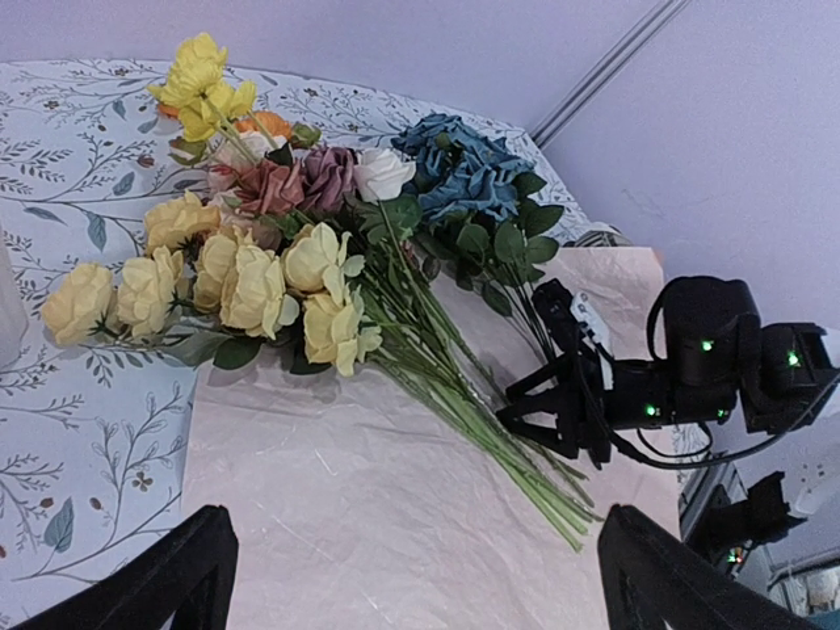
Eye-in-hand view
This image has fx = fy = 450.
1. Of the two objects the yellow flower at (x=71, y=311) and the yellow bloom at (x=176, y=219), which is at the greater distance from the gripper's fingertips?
the yellow bloom
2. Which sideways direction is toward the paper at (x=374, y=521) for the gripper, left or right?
left
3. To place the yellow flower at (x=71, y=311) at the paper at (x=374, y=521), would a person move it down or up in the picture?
down
